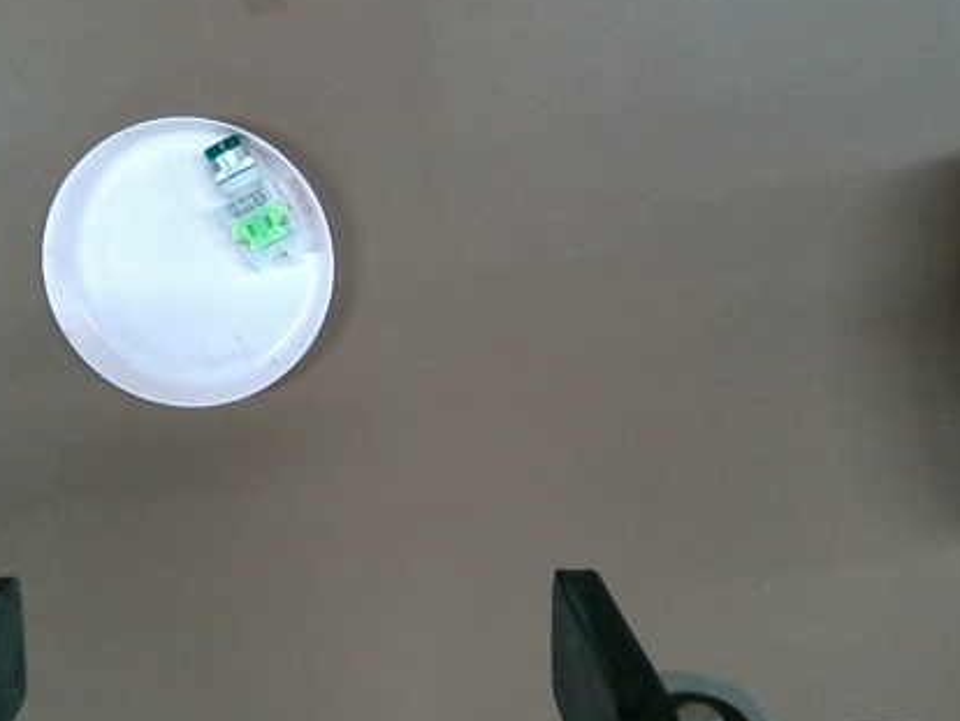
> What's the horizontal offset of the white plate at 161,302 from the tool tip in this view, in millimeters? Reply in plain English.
Close to 113 millimeters to the left.
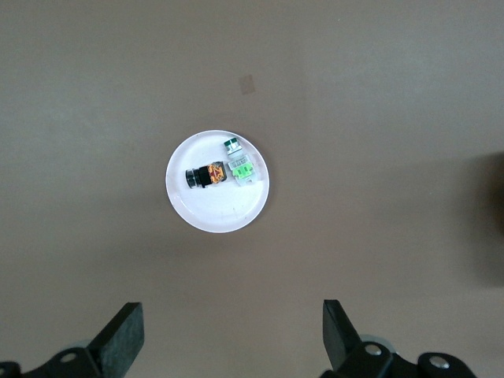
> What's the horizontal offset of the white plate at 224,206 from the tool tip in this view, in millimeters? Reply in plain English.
Close to 45 millimeters to the left.
